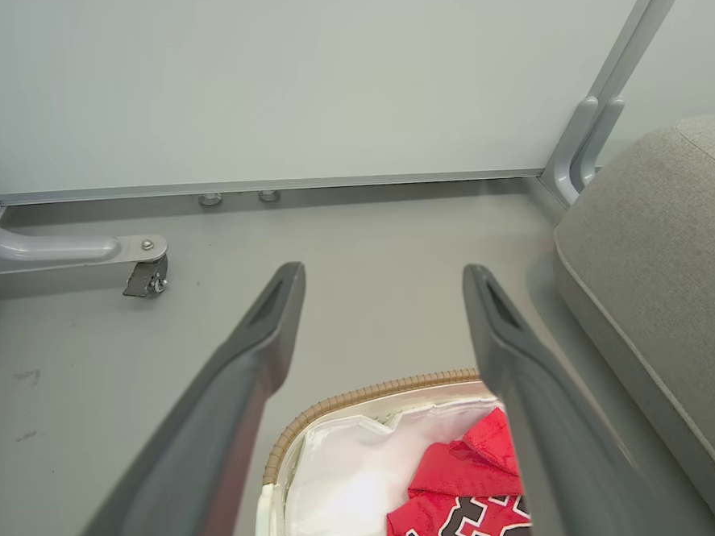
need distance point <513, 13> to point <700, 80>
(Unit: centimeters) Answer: Around 47.9 cm, point to point.
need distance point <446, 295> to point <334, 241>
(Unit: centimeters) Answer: Around 20.8 cm, point to point.
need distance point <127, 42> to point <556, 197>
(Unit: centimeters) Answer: Around 73.7 cm, point to point.
